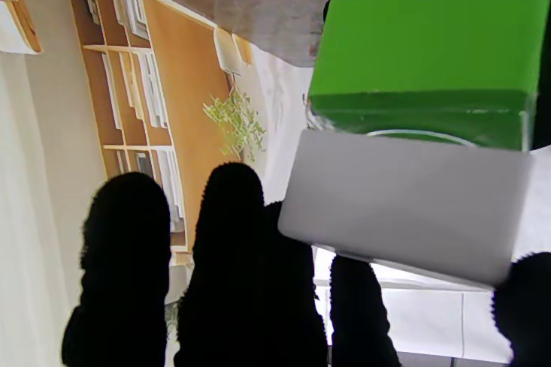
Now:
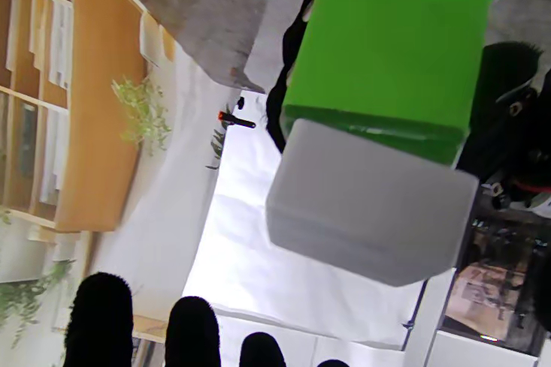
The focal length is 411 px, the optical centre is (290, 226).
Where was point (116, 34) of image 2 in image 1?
[196, 60]
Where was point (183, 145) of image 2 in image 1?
[282, 139]
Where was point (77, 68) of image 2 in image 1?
[170, 105]
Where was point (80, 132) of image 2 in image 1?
[187, 161]
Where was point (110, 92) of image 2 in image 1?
[203, 116]
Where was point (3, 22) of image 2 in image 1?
[103, 90]
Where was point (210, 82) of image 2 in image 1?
[292, 70]
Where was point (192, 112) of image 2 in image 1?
[281, 106]
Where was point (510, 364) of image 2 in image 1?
out of view
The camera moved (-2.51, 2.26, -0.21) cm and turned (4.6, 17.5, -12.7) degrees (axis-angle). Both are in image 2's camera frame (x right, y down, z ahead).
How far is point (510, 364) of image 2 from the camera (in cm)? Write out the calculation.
Match in image 1: out of view, so can't triangulate
Estimated depth ≈ 420.4 cm
